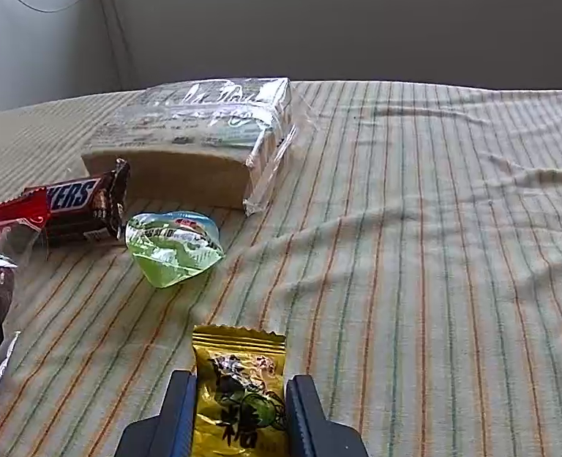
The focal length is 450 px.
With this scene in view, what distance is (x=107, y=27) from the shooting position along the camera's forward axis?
0.78 meters

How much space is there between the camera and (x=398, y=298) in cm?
15.5

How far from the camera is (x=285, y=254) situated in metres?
0.18

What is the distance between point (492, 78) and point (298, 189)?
632mm

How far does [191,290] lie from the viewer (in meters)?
0.17

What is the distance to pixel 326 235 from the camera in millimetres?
188

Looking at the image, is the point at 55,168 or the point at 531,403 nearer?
the point at 531,403

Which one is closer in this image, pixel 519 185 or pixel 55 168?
pixel 519 185

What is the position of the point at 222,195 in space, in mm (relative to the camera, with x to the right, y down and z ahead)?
(-28, -16, 211)

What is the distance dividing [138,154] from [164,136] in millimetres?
16

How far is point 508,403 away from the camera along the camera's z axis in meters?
0.12

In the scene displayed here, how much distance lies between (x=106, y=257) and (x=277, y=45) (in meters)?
0.65

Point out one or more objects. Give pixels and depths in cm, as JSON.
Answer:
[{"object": "striped tablecloth", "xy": [489, 279], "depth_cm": 15.9}, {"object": "yellow candy packet", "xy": [240, 406], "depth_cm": 10.3}]

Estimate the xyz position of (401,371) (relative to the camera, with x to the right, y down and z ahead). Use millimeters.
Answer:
(37, 43, 129)

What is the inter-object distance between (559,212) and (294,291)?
144 mm

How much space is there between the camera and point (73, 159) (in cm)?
28.8

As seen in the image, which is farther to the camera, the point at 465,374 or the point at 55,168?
the point at 55,168

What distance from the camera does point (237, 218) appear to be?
0.21 meters
